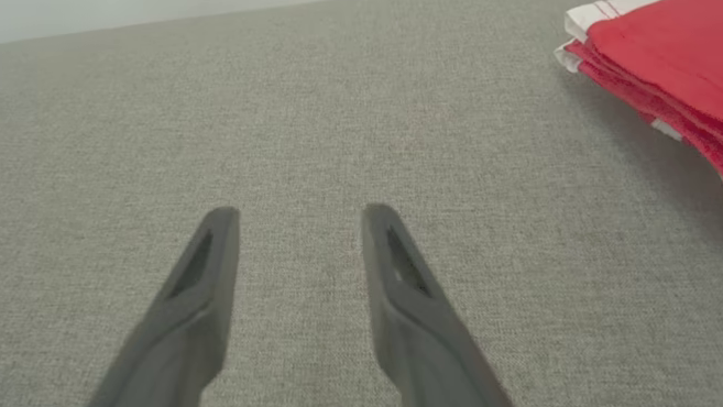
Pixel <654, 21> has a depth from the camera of 23.2 cm.
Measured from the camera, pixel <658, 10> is 23.6 cm away.
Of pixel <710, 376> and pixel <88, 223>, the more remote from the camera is pixel <88, 223>.
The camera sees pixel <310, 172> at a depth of 25.2 cm.
